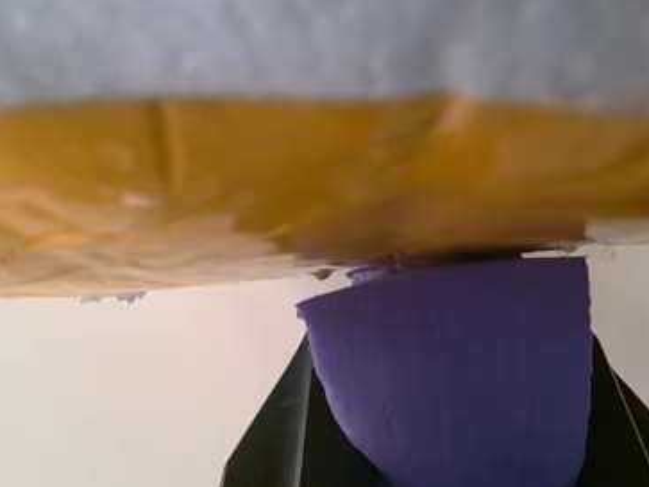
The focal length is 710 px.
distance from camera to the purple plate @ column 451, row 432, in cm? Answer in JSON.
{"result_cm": 6.4}
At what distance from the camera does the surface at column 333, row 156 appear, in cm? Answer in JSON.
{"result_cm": 5.5}
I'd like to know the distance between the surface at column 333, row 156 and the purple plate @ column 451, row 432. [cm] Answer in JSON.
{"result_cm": 2.8}
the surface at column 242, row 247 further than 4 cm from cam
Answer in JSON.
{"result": true}
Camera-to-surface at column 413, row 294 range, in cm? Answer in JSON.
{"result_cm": 6.4}
